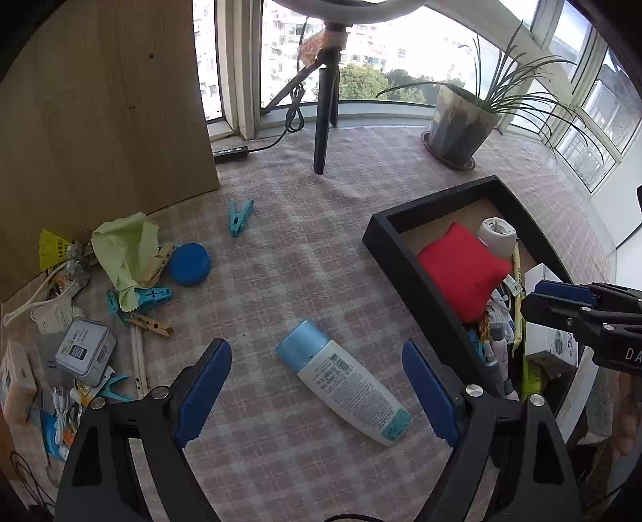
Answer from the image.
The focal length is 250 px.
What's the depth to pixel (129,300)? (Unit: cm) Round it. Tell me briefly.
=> The depth at pixel (129,300) is 20 cm.
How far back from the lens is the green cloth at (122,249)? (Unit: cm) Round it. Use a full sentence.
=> The distance from the camera to the green cloth at (122,249) is 21 cm.
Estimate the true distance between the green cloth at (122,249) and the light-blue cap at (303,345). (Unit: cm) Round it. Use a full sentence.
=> Measured in 3D, the distance from the green cloth at (122,249) to the light-blue cap at (303,345) is 23 cm.
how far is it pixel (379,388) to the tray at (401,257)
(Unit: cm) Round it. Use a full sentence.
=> In the real scene, pixel (379,388) and the tray at (401,257) are separated by 13 cm, point to point.
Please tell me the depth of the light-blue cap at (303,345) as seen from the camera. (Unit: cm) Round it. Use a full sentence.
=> Measured from the camera, the light-blue cap at (303,345) is 21 cm away.
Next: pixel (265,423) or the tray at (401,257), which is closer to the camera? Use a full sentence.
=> Of pixel (265,423) and the tray at (401,257), nearest the camera position is pixel (265,423).
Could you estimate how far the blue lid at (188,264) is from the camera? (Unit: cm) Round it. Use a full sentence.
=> Seen from the camera, the blue lid at (188,264) lies at a depth of 24 cm.
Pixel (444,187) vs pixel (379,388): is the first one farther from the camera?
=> yes
